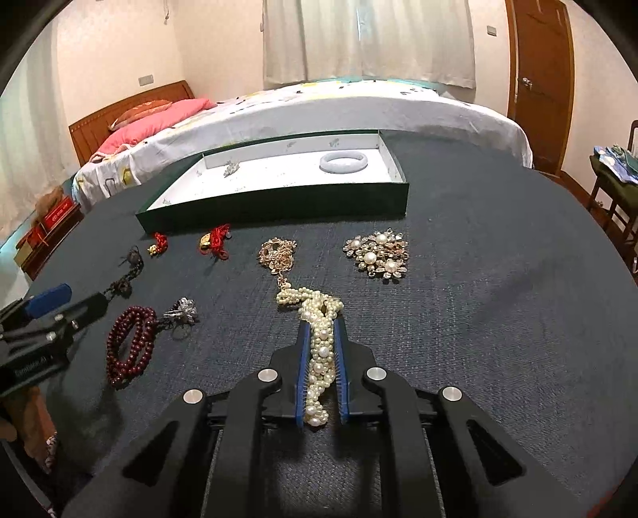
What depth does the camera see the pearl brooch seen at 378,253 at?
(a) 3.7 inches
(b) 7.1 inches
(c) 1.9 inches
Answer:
(b)
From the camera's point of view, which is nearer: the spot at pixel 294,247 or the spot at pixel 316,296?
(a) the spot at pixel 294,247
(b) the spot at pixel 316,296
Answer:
(b)
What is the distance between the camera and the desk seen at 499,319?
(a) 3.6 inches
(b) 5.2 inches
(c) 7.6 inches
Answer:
(b)
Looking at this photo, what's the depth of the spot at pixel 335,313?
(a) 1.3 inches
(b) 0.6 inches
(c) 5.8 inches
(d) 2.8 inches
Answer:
(c)
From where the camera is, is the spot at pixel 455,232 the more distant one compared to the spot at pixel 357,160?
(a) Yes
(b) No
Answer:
(b)
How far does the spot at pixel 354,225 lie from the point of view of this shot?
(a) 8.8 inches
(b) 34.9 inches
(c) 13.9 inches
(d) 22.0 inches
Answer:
(a)
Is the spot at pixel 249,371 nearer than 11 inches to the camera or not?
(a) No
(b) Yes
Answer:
(b)
